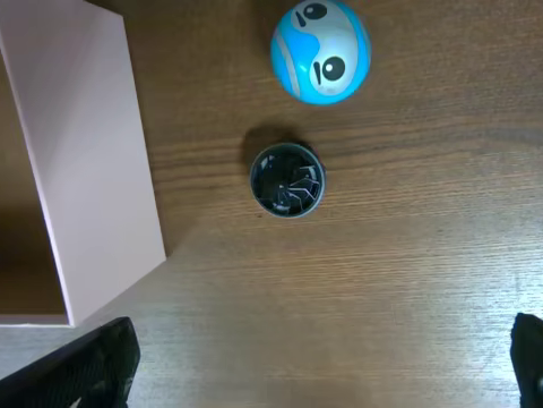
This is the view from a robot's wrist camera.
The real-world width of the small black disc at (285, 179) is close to 53 millimetres.
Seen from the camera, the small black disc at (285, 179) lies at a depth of 253 millimetres.
